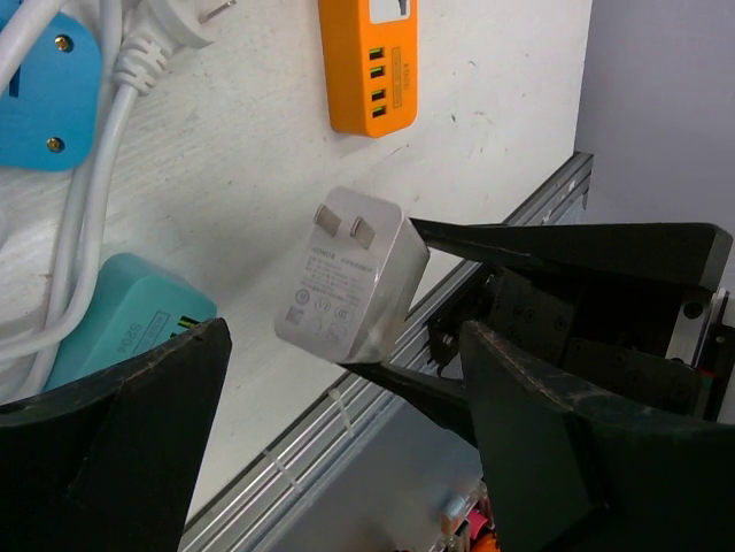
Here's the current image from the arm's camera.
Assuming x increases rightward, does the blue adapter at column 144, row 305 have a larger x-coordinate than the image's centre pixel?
no

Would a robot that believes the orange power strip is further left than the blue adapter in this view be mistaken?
yes

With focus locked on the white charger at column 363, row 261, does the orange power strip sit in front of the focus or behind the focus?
behind the focus

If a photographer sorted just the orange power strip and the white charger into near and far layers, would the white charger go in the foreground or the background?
the foreground

